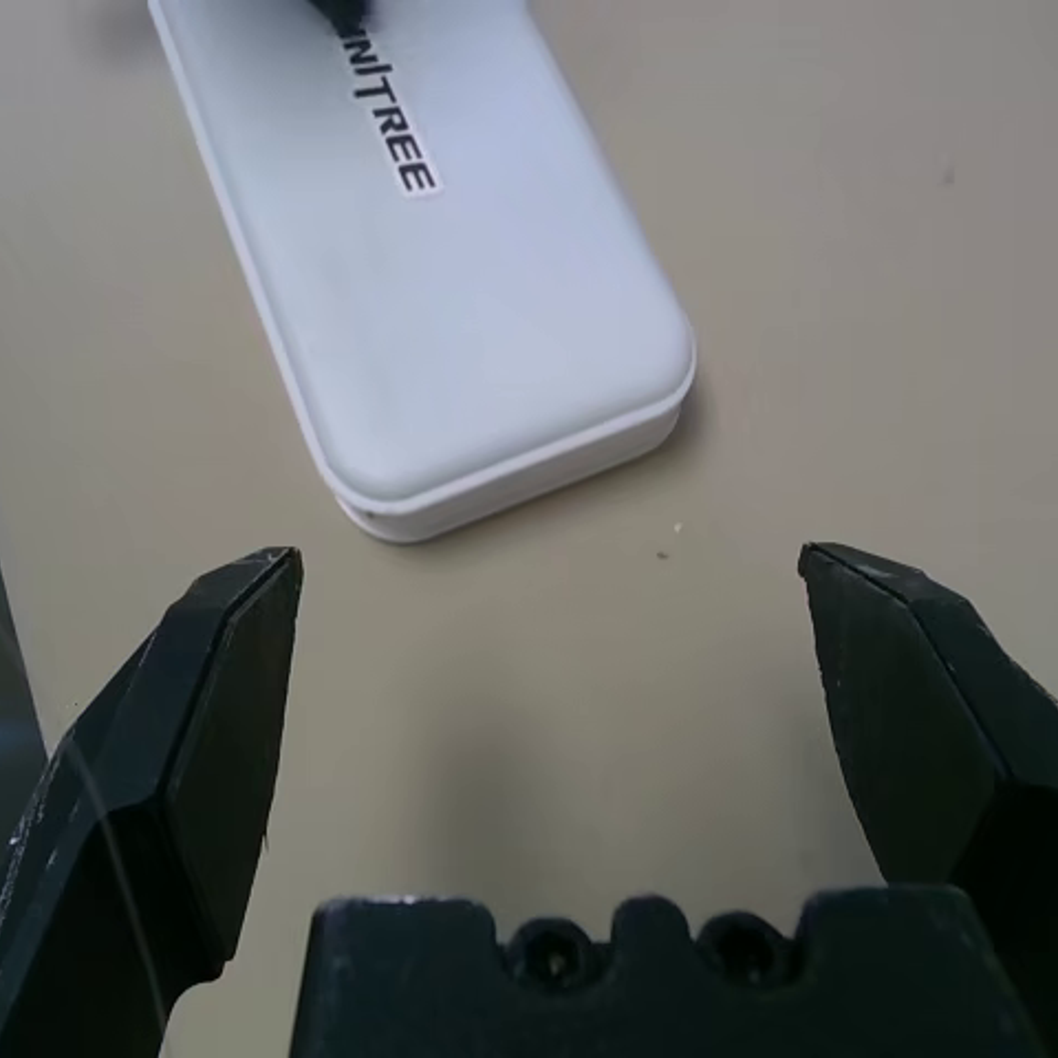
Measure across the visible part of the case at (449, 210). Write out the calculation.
Actual span ≈ 8.8 cm
Endpoints: (250, 284), (599, 155)
Span in pixels = sqrt((599 - 250)^2 + (284 - 155)^2) = 372 px
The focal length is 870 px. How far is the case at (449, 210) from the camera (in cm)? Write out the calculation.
Depth = focal length * actual span / span in pixels = 870 * 8.8 / 372 = 20.6 cm
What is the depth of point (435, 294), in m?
0.191
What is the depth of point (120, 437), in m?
0.212
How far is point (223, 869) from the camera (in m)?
0.090
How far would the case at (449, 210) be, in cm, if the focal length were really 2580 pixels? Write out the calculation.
Depth = focal length * actual span / span in pixels = 2580 * 8.8 / 372 = 61.0 cm
